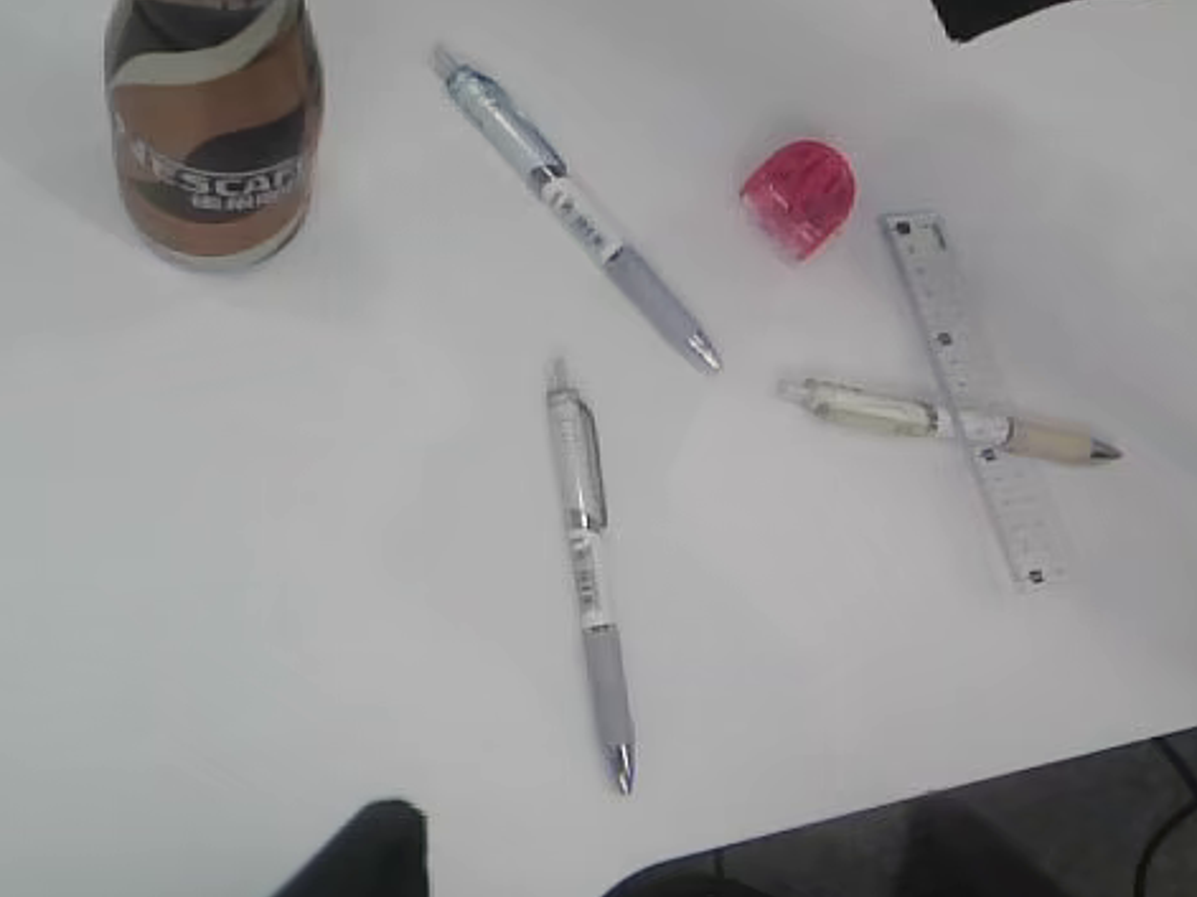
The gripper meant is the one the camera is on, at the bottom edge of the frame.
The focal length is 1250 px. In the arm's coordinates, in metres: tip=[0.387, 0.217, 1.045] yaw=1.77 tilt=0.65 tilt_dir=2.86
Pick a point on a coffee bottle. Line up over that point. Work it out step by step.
Coffee bottle: at (212, 67)
Spot straight below the gripper: (343, 835)
Error right in the image ≈ -0.053 m
Error up in the image ≈ 0.185 m
Image right, in the arm's axes = (cos(yaw), sin(yaw)) = (cos(1.77), sin(1.77)) = (-0.198, 0.980)
Image up, in the arm's axes = (-sin(yaw), cos(yaw)) = (-0.980, -0.198)
Move = error right × image right + error up × image up = -0.053 × (-0.198, 0.980) + 0.185 × (-0.980, -0.198) = (-0.171, -0.089) m
Goal = tip + move = (0.387, 0.217) + (-0.171, -0.089) = (0.216, 0.128) m
Length of the move = √((-0.171)² + (-0.089)²) = 0.193 m
Lined up already (within 0.02 m)? 0.193 ≥ 0.02, so no
